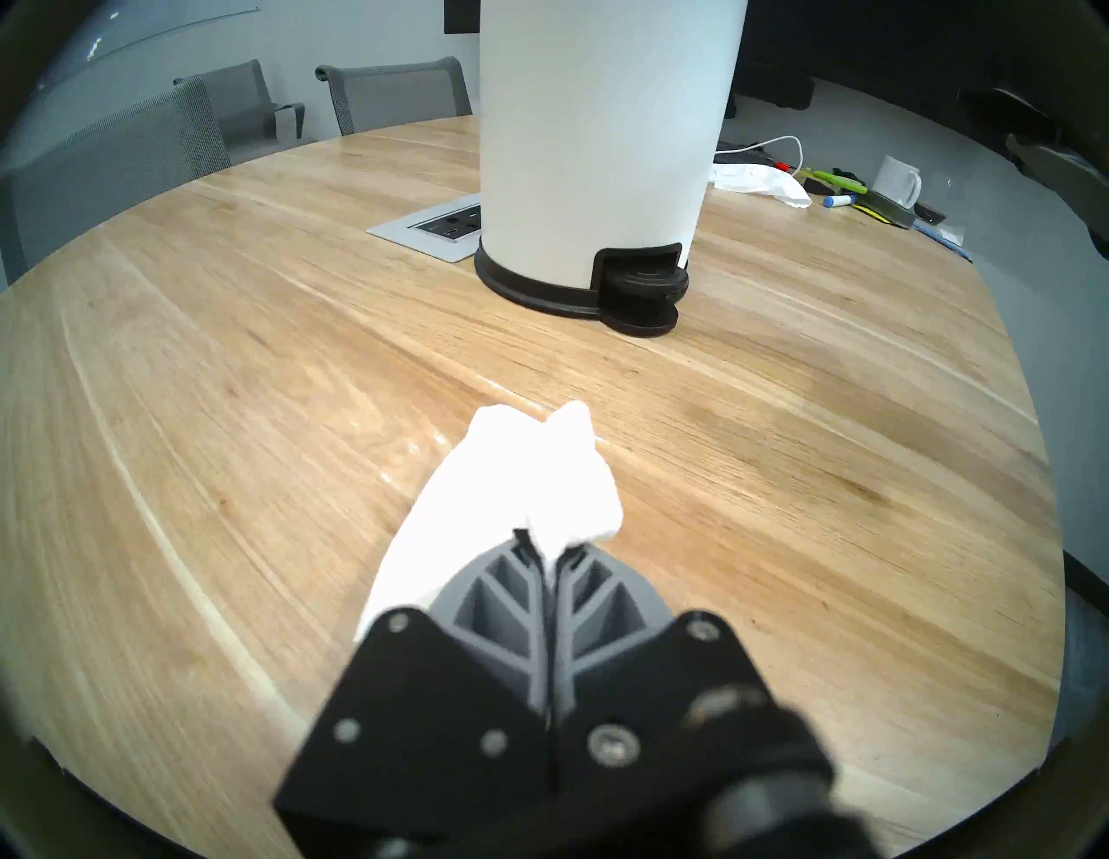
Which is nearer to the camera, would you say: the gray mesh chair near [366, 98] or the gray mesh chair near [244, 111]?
The gray mesh chair near [366, 98]
